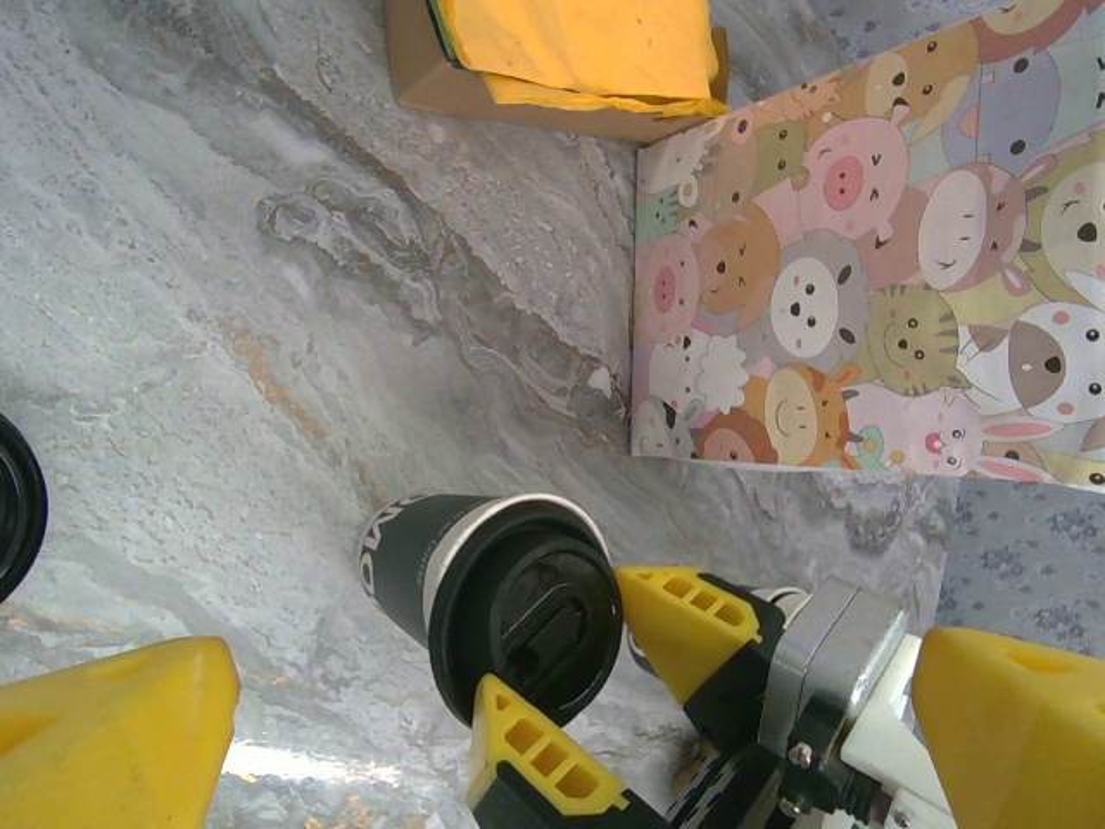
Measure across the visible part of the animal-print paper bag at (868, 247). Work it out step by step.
True size: about 20.1 cm
Opposite edges: (868, 61), (868, 468)
Size in the image = 468 - 61 = 407 px
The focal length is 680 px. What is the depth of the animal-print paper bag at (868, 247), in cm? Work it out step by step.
Depth = focal length * true size / size in the image = 680 * 20.1 / 407 = 33.6 cm
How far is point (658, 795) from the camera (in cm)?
48.6
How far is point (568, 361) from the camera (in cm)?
42.8
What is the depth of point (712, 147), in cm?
40.4
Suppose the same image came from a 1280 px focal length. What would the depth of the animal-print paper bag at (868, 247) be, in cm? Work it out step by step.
Depth = focal length * true size / size in the image = 1280 * 20.1 / 407 = 63.2 cm
